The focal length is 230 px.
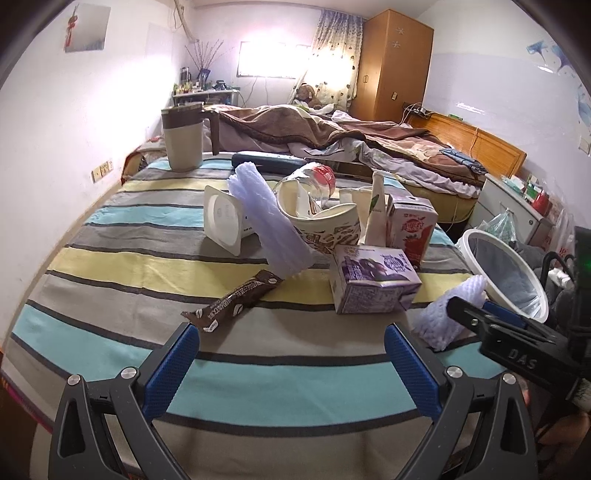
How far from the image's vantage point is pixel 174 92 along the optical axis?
1.774m

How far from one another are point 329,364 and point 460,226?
123.5 cm

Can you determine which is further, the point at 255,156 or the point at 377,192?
the point at 255,156

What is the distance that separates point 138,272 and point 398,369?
228 mm

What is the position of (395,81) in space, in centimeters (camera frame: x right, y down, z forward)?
(103.1, -178.4, 158.3)

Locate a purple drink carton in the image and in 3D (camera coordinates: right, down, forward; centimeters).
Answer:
(373, 284), at (6.0, 1.9, 16.2)

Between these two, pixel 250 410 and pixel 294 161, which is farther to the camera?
pixel 294 161

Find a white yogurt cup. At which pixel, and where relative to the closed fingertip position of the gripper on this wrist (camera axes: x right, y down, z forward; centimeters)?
[221, 218], offset (-7.1, -7.6, 8.7)

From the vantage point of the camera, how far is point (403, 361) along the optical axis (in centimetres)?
8.5

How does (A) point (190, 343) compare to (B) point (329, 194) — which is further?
(B) point (329, 194)

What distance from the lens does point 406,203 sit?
0.204m

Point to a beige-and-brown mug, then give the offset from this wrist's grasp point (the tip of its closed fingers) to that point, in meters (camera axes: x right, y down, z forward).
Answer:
(183, 138), offset (-0.203, -0.257, 0.211)

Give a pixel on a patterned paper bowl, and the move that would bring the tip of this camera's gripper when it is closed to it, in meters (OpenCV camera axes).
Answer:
[325, 225], offset (0.024, -0.060, 0.037)

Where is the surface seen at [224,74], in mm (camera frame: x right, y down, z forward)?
(-839, -2266, 2007)

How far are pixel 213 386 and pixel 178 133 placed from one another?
406 mm

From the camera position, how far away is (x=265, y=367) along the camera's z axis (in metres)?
0.142

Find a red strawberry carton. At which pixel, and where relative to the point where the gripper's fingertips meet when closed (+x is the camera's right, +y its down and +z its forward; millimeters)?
(410, 230), offset (123, -64, 84)

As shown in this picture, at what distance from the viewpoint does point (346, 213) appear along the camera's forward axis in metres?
0.159

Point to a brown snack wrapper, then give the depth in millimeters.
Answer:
[236, 299], 166 millimeters

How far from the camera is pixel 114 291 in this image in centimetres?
16.5

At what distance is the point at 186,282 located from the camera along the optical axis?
0.190 meters

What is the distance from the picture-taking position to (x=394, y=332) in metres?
0.097

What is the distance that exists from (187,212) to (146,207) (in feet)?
0.247
